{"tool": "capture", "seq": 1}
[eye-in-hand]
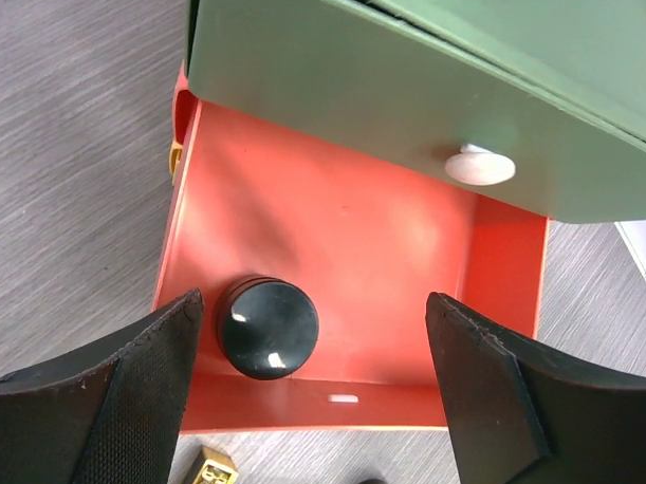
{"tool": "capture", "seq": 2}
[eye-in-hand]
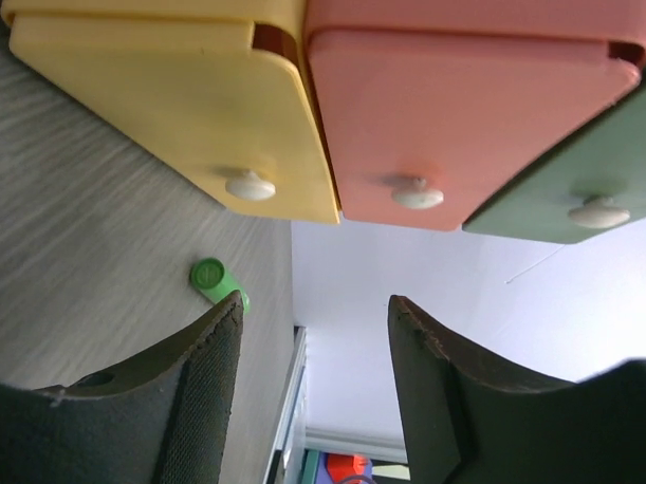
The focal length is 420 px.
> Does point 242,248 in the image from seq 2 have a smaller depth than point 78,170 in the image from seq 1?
No
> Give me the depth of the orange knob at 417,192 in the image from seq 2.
0.166 meters
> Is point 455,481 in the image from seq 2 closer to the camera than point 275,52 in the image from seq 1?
Yes
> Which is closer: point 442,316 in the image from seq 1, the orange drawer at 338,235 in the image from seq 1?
Point 442,316 in the image from seq 1
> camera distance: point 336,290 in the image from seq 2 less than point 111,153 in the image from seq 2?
No
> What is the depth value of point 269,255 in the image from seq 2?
0.402 meters
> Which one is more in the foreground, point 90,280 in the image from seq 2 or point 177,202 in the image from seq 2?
Point 90,280 in the image from seq 2
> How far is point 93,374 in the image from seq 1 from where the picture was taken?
0.078 meters
